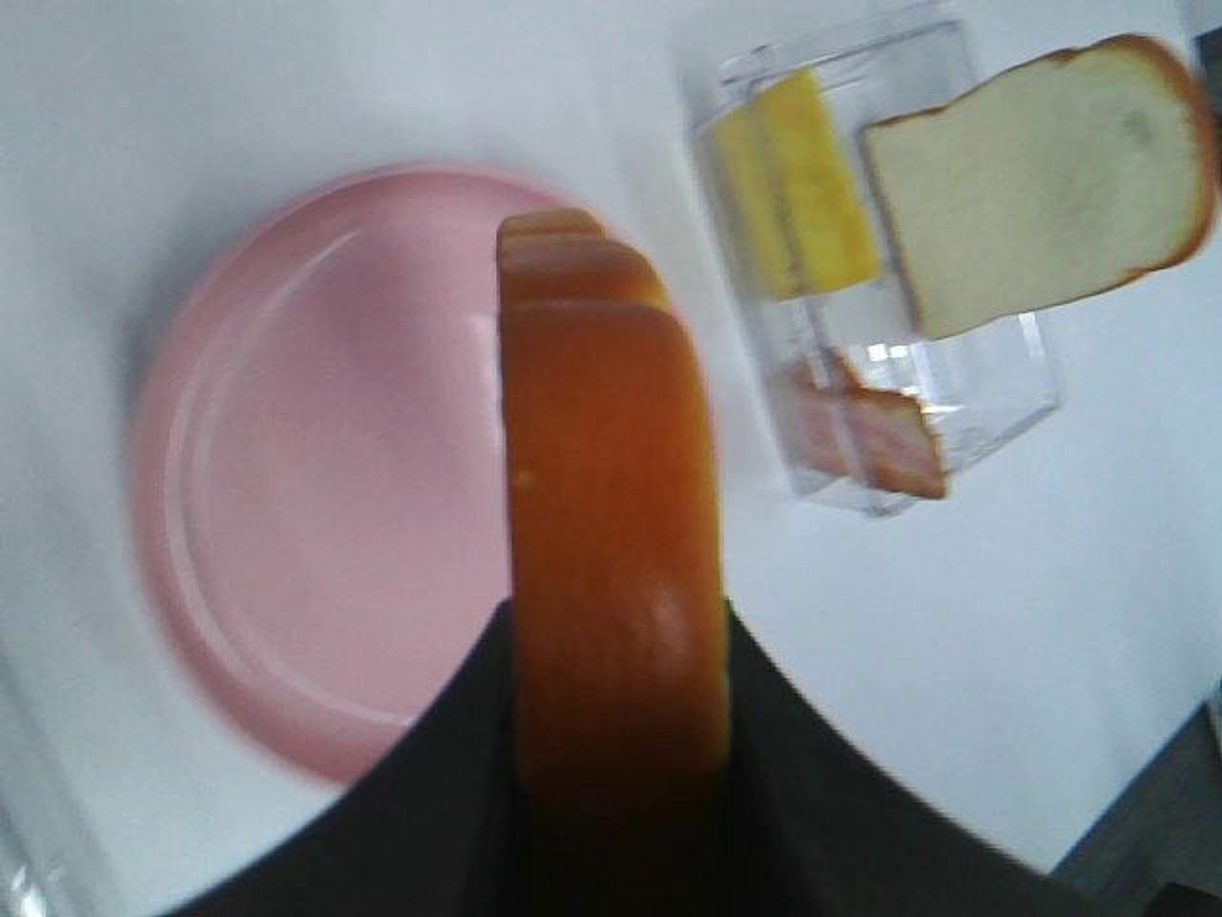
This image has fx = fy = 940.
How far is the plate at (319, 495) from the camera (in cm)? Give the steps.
Physical size ≈ 18.7 cm
Edge pixels: (287, 758), (367, 173)
Apparent size = √((367 − 287)² + (758 − 173)²) = 590 px
Distance from the camera = focal length × physical size ÷ apparent size = 940 × 18.7 ÷ 590 = 29.8 cm
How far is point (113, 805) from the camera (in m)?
0.289
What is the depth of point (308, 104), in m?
0.328
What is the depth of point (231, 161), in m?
0.315
